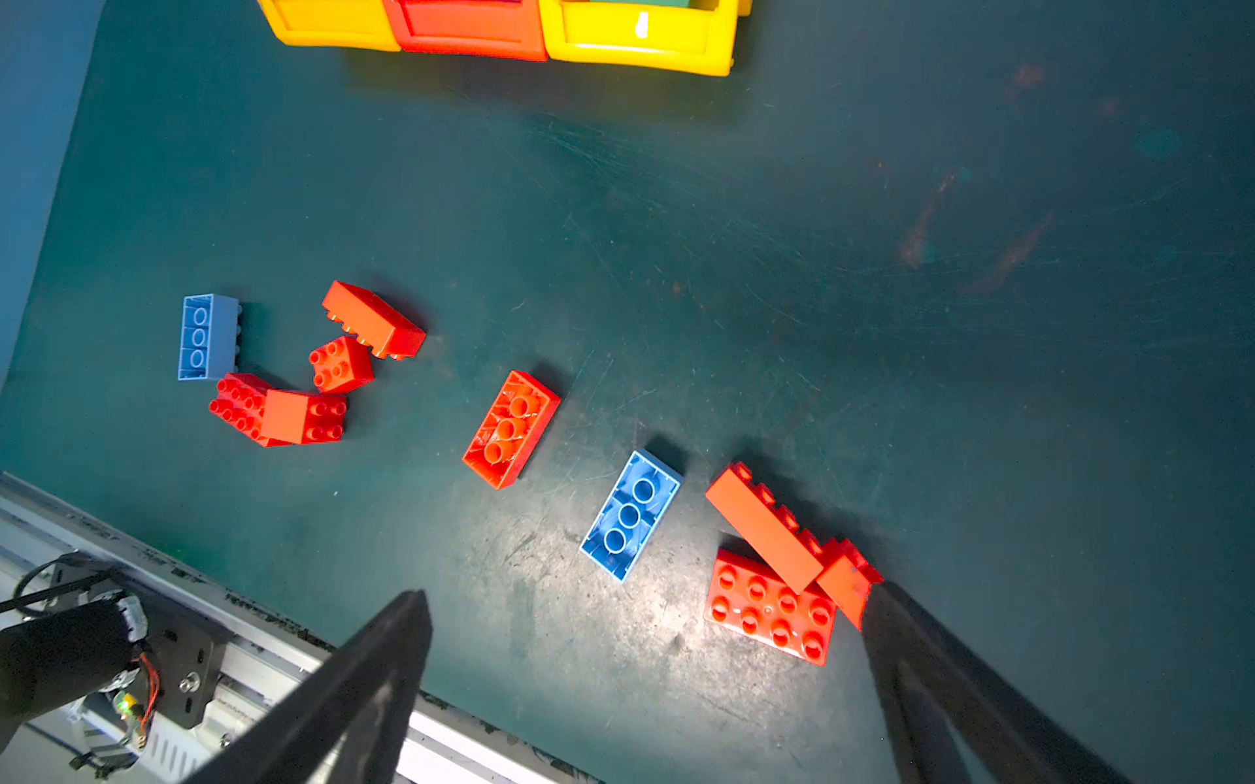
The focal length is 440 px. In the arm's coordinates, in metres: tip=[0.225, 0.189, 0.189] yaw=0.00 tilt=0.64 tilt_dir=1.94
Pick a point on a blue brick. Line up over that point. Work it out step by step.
Blue brick: pixel (647, 485)
Going straight down, the gripper lands at: (698, 493)
Gap right in the picture ≈ -0.029 m
Gap up in the picture ≈ 0.005 m
Picture right, in the arm's axes = (cos(yaw), sin(yaw)) = (cos(0.00), sin(0.00)) = (1.000, 0.000)
Picture up, in the arm's axes = (-sin(yaw), cos(yaw)) = (0.000, 1.000)
Move = gap right × picture right + gap up × picture up = -0.029 × (1.000, 0.000) + 0.005 × (0.000, 1.000) = (-0.029, 0.005) m
Goal = tip + move = (0.225, 0.189) + (-0.029, 0.005) = (0.196, 0.194) m
Distance to move = √((-0.029)² + 0.005²) = 0.029 m
Lined up before moving (within 0.02 m)? 0.029 ≥ 0.02, so no
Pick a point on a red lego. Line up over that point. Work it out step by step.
Red lego: pixel (525, 406)
Going straight down, the gripper lands at: (698, 493)
Gap right in the picture ≈ -0.107 m
Gap up in the picture ≈ 0.050 m
Picture right, in the arm's axes = (cos(yaw), sin(yaw)) = (cos(0.00), sin(0.00)) = (1.000, 0.000)
Picture up, in the arm's axes = (-sin(yaw), cos(yaw)) = (0.000, 1.000)
Move = gap right × picture right + gap up × picture up = -0.107 × (1.000, 0.000) + 0.050 × (0.000, 1.000) = (-0.107, 0.050) m
Goal = tip + move = (0.225, 0.189) + (-0.107, 0.050) = (0.118, 0.239) m
Distance to move = √((-0.107)² + 0.050²) = 0.118 m
Lined up before moving (within 0.02 m)? 0.118 ≥ 0.02, so no
